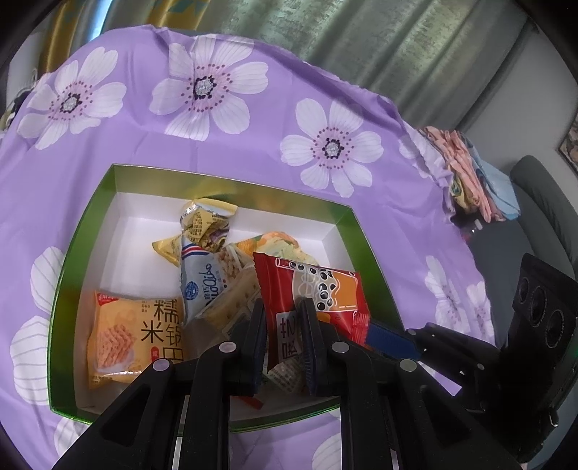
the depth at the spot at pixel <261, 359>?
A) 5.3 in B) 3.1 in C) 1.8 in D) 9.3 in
B)
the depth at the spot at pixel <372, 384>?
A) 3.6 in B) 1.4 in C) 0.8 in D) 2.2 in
D)
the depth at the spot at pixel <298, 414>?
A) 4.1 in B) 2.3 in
A)
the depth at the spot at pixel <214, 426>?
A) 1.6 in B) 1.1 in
A)
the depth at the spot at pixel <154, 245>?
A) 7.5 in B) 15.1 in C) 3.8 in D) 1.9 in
A)
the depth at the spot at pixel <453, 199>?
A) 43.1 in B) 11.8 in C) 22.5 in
C)
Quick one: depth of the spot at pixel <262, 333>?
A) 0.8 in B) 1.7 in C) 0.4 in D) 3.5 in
D)
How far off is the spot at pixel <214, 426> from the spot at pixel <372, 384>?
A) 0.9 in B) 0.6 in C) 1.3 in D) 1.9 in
D)
